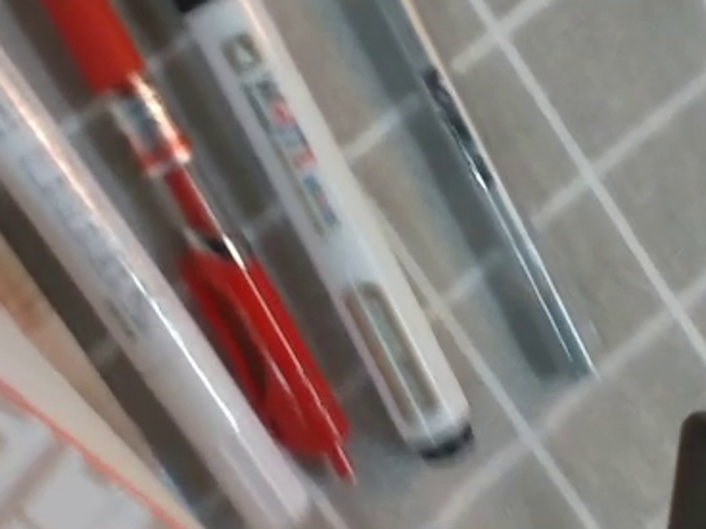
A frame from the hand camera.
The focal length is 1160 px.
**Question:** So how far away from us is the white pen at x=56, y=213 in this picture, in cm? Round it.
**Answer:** approx. 22 cm

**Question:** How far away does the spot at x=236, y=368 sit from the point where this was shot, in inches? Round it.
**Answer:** approx. 10 in

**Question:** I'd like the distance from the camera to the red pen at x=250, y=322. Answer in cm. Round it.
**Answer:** approx. 24 cm

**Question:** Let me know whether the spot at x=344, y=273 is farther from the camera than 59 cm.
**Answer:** no

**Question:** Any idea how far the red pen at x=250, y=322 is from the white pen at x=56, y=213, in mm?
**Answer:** approx. 45 mm

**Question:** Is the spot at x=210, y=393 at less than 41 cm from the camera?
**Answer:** yes

